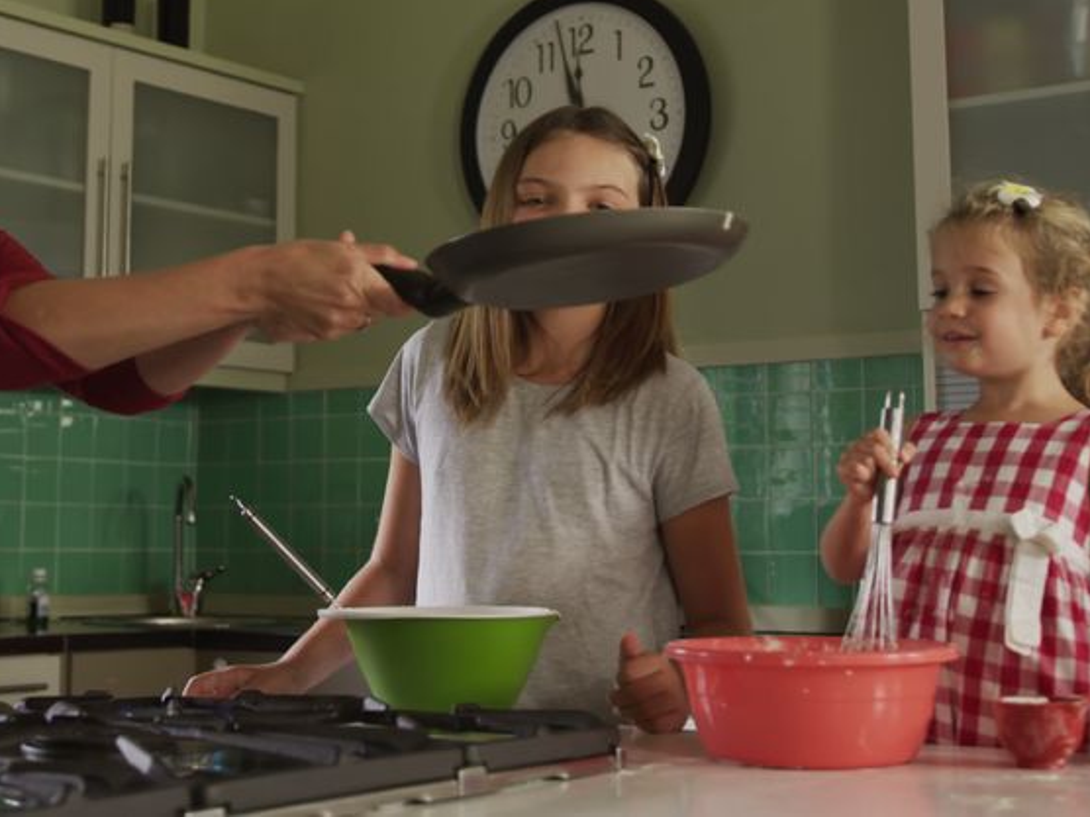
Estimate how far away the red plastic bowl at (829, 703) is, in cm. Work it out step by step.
Endpoints: (667, 656), (956, 656)
Real span ≈ 18.6 cm
Apparent span = 956 - 667 = 289 px
Focal length ≈ 1850 px
Distance = focal length · real span / apparent span = 1850 · 18.6 / 289 = 119.1 cm
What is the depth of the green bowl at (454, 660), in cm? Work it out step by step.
Endpoints: (320, 622), (557, 622)
Real span ≈ 16.9 cm
Apparent span = 557 - 320 = 237 px
Distance = focal length · real span / apparent span = 1850 · 16.9 / 237 = 131.9 cm
